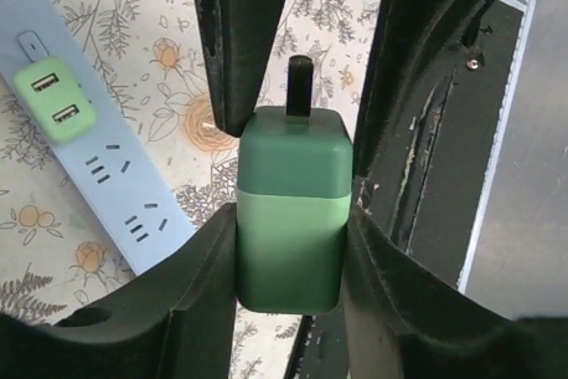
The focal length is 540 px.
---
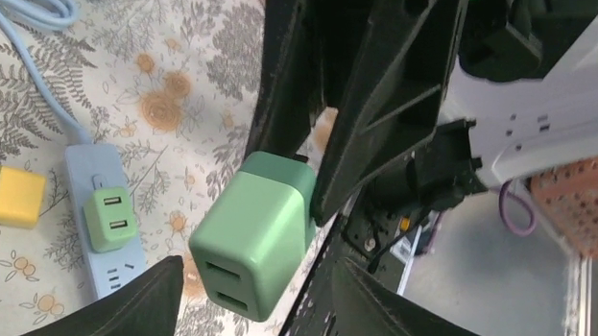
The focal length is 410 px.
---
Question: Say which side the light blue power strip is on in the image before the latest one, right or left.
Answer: Left.

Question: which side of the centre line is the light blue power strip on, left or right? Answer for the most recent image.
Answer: Left.

